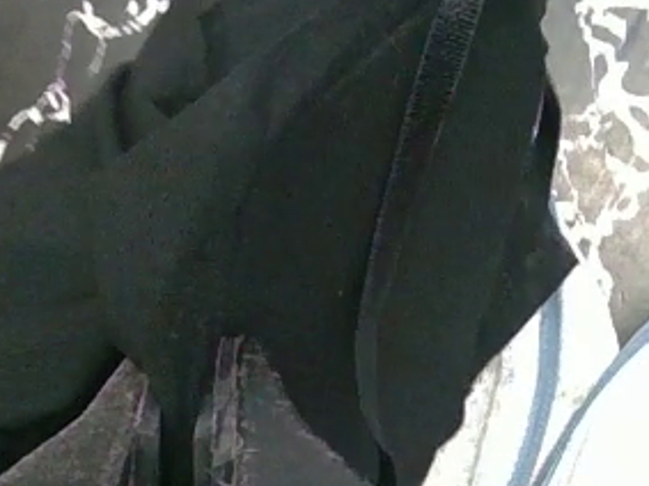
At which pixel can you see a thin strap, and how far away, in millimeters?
[429, 143], 174 millimeters

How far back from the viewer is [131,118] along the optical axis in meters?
0.193

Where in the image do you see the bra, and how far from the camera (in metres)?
(280, 170), 0.159 metres

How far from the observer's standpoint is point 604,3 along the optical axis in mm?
298

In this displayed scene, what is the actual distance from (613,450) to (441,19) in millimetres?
137

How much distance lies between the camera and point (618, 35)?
29.7cm

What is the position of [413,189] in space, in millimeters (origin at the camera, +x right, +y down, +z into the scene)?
(15, -9, 174)

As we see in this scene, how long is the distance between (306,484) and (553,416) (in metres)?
0.216

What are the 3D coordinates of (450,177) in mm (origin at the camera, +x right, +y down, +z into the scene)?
(22, -12, 181)

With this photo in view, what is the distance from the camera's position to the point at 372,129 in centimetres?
17.1

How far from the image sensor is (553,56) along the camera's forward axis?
301mm

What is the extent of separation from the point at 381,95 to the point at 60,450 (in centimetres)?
9.5

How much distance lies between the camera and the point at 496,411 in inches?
11.57

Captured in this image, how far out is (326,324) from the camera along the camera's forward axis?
0.165 m

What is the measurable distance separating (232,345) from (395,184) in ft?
0.162

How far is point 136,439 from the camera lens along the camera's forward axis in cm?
10.0
